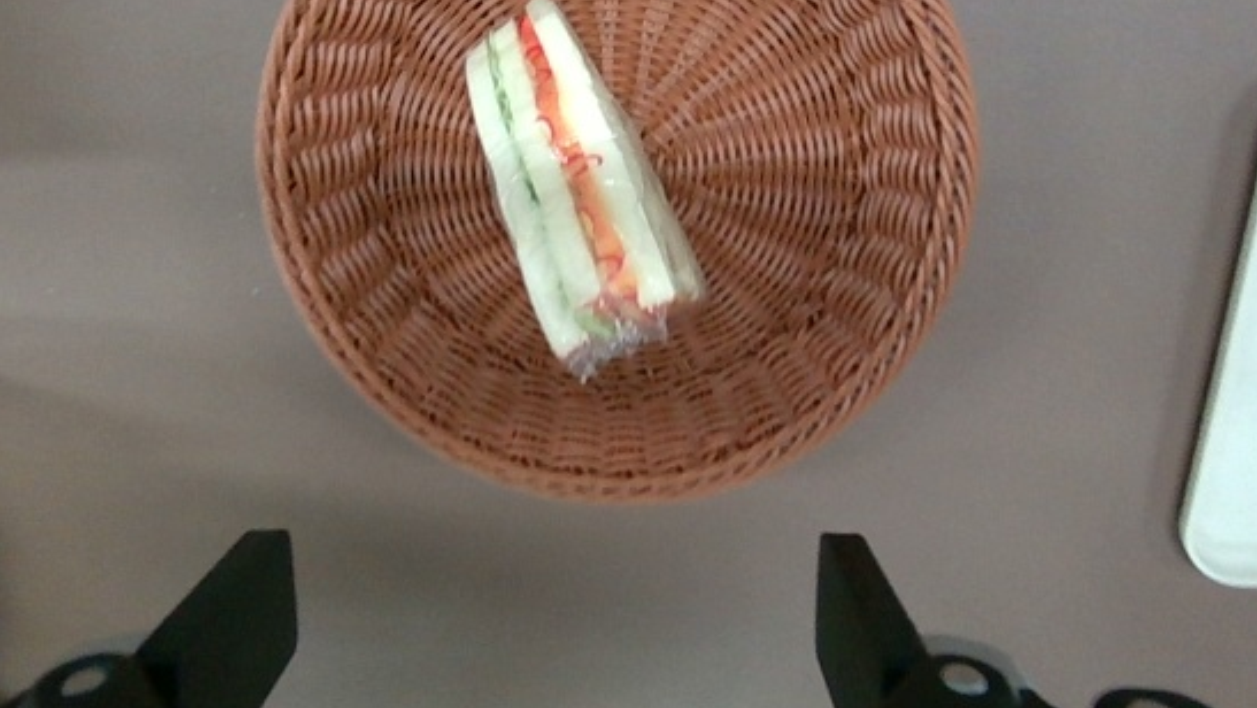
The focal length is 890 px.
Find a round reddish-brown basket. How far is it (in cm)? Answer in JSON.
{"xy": [357, 17], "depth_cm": 36.6}
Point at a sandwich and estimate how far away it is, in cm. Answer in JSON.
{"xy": [577, 191], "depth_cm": 31.7}
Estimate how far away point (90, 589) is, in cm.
48.9
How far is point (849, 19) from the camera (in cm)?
37.2
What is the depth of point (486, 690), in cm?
49.8
